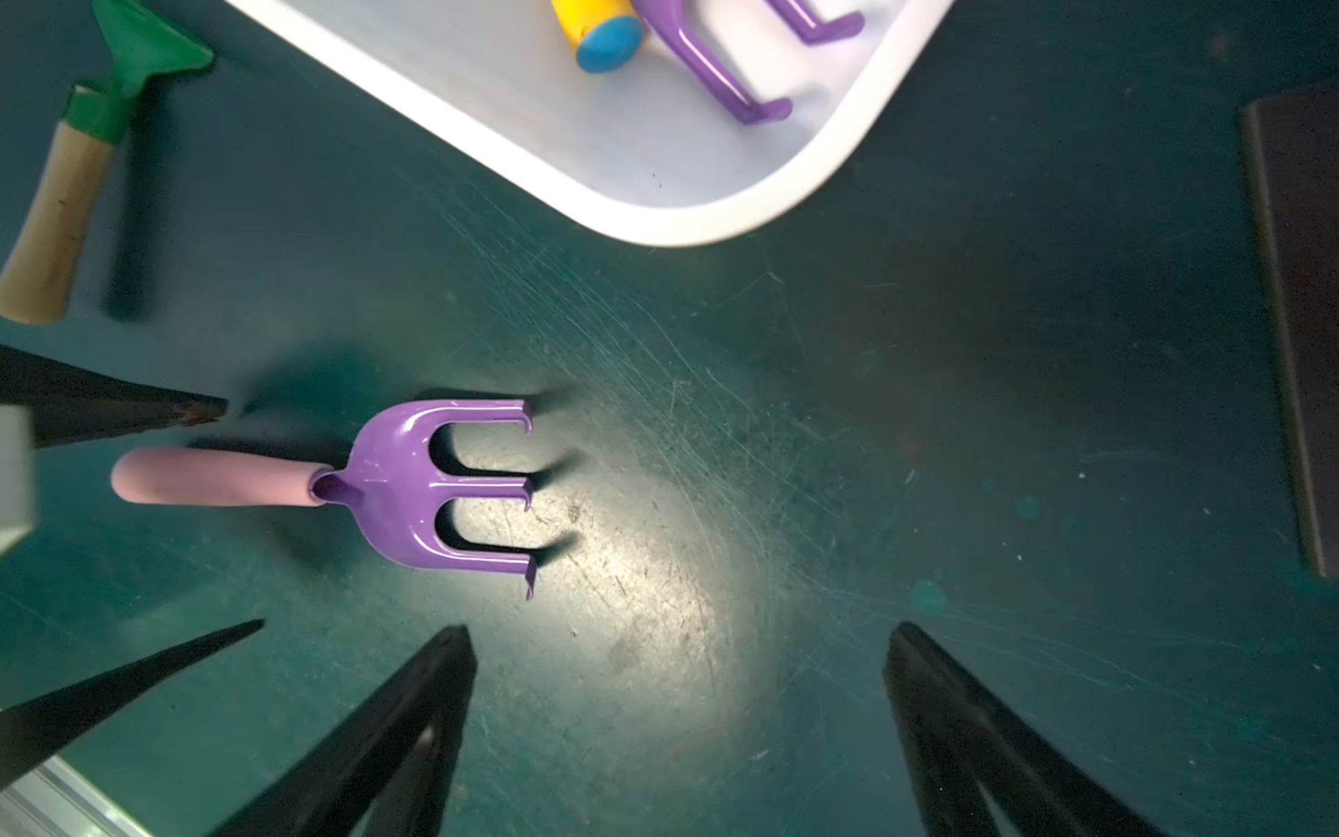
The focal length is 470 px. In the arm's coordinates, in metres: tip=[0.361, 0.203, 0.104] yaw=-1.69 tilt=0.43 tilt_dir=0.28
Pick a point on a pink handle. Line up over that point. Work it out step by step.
Pink handle: pixel (155, 475)
Going straight down, the gripper lands at: (711, 519)
Error right in the picture: about -0.249 m
Error up in the picture: about 0.008 m
Picture right, in the arm's axes = (cos(yaw), sin(yaw)) = (cos(-1.69), sin(-1.69)) = (-0.119, -0.993)
Picture up, in the arm's axes = (-sin(yaw), cos(yaw)) = (0.993, -0.119)
Move = error right * picture right + error up * picture up = -0.249 * (-0.119, -0.993) + 0.008 * (0.993, -0.119) = (0.038, 0.246) m
New position = tip + move = (0.361, 0.203) + (0.038, 0.246) = (0.399, 0.449) m
Distance to move = sqrt(0.038^2 + 0.246^2) = 0.249 m
Already lined up (within 0.02 m)? 0.249 >= 0.02, so no
